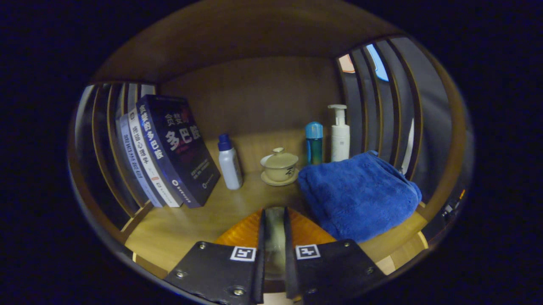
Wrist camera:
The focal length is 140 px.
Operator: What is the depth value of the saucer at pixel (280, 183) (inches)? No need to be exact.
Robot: Close to 11 in.
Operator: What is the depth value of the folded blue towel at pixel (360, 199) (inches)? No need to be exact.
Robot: Close to 6 in.
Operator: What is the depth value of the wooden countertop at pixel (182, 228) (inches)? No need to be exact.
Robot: Close to 7 in.
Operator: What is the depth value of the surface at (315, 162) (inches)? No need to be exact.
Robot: Close to 11 in.
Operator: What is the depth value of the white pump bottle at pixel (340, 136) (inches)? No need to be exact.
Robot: Close to 11 in.
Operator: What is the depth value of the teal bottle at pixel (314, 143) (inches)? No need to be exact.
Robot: Close to 11 in.
